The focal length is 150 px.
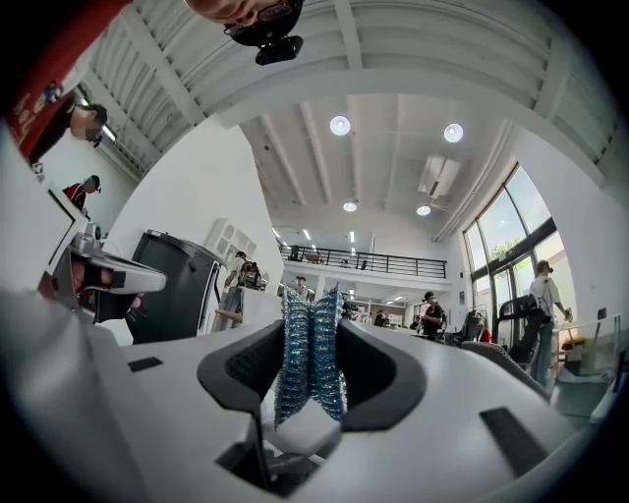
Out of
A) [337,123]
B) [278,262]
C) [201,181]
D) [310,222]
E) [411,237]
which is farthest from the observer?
[310,222]

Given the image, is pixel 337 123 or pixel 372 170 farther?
pixel 372 170

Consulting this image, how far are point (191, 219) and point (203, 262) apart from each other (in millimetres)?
1418

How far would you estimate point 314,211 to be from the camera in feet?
23.91

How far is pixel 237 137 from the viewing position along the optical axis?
7.503 ft

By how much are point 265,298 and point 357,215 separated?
258.30 inches

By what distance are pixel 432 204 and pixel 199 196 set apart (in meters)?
6.57

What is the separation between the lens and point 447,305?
4.51 m

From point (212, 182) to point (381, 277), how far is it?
19.147 feet

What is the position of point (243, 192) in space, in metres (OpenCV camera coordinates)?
(-1.480, -1.174, 2.732)

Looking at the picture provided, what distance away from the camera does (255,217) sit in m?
3.16

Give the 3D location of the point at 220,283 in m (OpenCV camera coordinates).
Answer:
(-0.806, 0.284, 1.114)

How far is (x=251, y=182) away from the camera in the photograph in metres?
2.94

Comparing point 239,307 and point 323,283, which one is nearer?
point 239,307

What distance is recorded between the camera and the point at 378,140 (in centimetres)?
394.1

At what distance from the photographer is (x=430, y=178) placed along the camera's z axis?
3495mm

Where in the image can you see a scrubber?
(311, 359)

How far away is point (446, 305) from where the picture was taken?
15.003 ft
